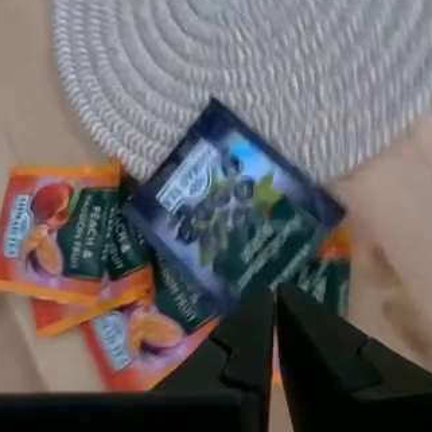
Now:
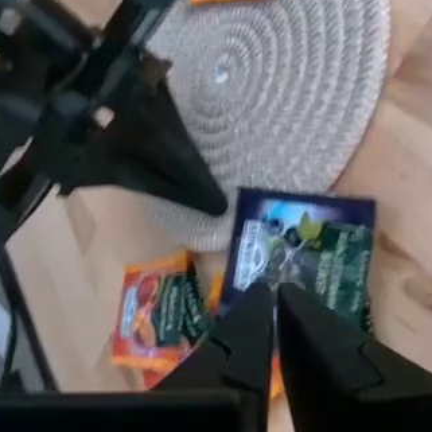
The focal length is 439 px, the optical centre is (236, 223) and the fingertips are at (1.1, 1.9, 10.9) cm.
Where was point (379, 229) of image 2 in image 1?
[374, 243]
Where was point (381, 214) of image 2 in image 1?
[382, 233]
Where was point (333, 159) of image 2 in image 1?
[359, 148]
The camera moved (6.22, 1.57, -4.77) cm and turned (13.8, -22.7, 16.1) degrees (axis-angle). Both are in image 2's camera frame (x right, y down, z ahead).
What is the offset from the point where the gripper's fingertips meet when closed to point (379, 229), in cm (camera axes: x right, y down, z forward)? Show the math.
Same point in image 1: (374, 243)
Lens distortion: small
With the camera's turn undone = (374, 243) rotated by (-13.8, 22.7, -16.1) degrees = (632, 290)
Parallax in x = 632 - 379 = 253 px
Pixels from centre = 632 - 236 = 396 px
Depth = (focal length * move right - pixels from centre * move ahead) / parallax = (439 * 6.22 - 396 * (-4.77)) / 253 = (2730.58 - (-1888.92)) / 253 = 4619.5 / 253 = 18.3 cm
Right of the camera = (x - centre x) * depth / focal length = (379 - 236) * 18.3 / 439 = 6.0 cm
Down from the camera = (y - centre y) * depth / focal length = (229 - 223) * 18.3 / 439 = 0.3 cm
From the fingertips = (right, down, depth) - fingertips = (6.0, 0.3, 18.3) - (1.1, 1.9, 10.9) = (4.9, -1.6, 7.4) cm
Would the fingertips close on that exact spot? no
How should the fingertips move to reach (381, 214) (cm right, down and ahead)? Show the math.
Same point in image 1: (382, 233)
Lens distortion: small
With the camera's turn undone = (382, 233) rotated by (-13.8, 22.7, -16.1) degrees = (638, 275)
Parallax in x = 638 - 381 = 257 px
Pixels from centre = 638 - 236 = 402 px
Depth = (focal length * move right - pixels from centre * move ahead) / parallax = (439 * 6.22 - 402 * (-4.77)) / 257 = (2730.58 - (-1917.54)) / 257 = 4648.12 / 257 = 18.1 cm
Right of the camera = (x - centre x) * depth / focal length = (381 - 236) * 18.1 / 439 = 6.0 cm
Down from the camera = (y - centre y) * depth / focal length = (214 - 223) * 18.1 / 439 = -0.4 cm
From the fingertips = (right, down, depth) - fingertips = (6.0, -0.4, 18.1) - (1.1, 1.9, 10.9) = (4.9, -2.3, 7.2) cm
Would the fingertips close on that exact spot? no
